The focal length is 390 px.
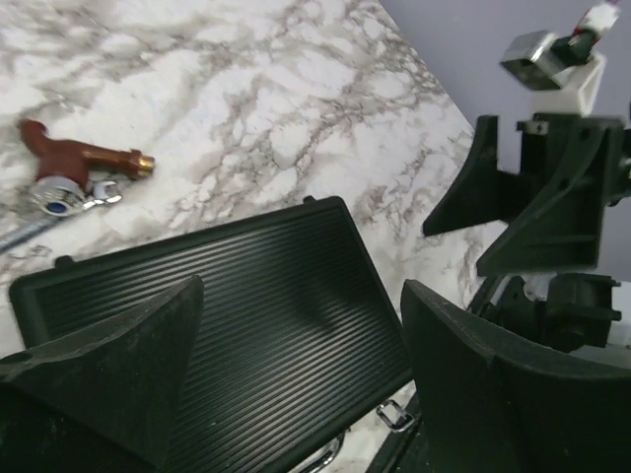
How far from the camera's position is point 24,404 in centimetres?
6.1

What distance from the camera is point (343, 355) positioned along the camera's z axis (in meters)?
0.351

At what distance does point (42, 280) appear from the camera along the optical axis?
0.268 meters

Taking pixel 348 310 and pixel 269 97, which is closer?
pixel 348 310

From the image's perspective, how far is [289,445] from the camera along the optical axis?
29.9 cm

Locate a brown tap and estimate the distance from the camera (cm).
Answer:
(79, 162), 32.2 cm

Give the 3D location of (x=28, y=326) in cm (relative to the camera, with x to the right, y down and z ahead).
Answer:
(-19.5, 5.8, 25.7)

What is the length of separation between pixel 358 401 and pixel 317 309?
8.8 cm

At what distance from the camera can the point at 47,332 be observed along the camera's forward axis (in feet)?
0.830

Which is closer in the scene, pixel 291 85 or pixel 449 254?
pixel 291 85

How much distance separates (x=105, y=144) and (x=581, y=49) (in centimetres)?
40.5

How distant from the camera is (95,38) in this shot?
1.314 feet

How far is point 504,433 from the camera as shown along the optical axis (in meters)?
0.071

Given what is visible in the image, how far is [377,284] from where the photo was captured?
0.399 metres

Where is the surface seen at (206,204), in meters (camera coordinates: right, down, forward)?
(-0.116, -0.038, 0.402)

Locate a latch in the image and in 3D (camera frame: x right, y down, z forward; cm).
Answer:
(393, 418), at (8.5, 19.8, 43.0)

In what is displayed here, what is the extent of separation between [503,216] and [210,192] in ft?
0.963

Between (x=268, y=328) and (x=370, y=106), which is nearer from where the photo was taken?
(x=268, y=328)

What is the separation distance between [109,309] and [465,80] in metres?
0.695
